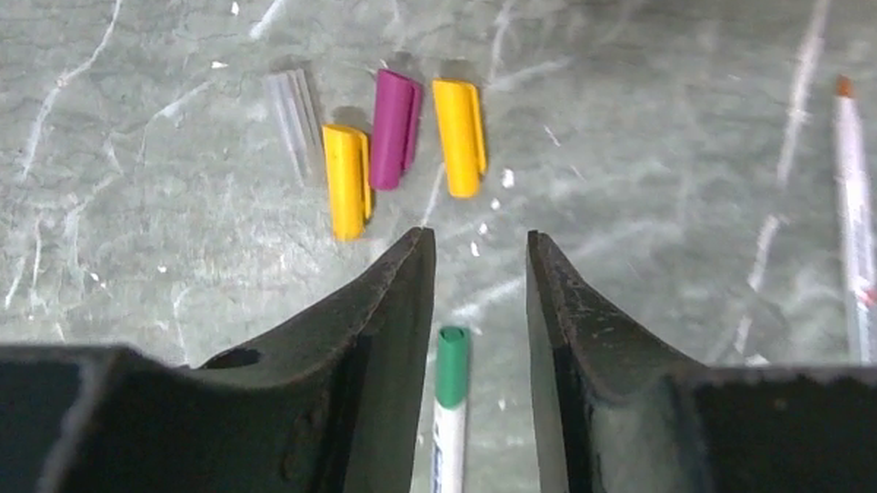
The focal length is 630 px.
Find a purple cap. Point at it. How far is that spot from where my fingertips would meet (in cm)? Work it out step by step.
Where the fingertips would meet: pixel (481, 240), depth ≈ 14.9 cm
Purple cap: pixel (398, 92), depth ≈ 21.2 cm
Forward = object depth − fingertip depth = 21.2 − 14.9 = 6.3 cm
Right of the fingertips ≈ -3.0 cm
Down from the fingertips ≈ -4.2 cm
Total distance = √(forward² + right² + down²) = √(6.3² + (-3.0)² + (-4.2)²) = 8.1 cm
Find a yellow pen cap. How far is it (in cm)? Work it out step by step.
Position in the image: (455, 95)
Edges: (453, 81), (472, 195)
Span in the image = √((472 − 453)² + (195 − 81)²) = 116 px
Real span ≈ 4.1 cm
Depth = focal length × real span / span in the image = 630 × 4.1 / 116 = 22.3 cm
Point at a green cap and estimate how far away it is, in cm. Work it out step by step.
Position in the image: (455, 337)
Edges: (452, 326), (452, 407)
Span in the image = 407 − 326 = 81 px
Real span ≈ 3.3 cm
Depth = focal length × real span / span in the image = 630 × 3.3 / 81 = 25.7 cm
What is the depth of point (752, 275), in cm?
24.4
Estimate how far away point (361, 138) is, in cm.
22.2
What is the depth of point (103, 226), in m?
0.235
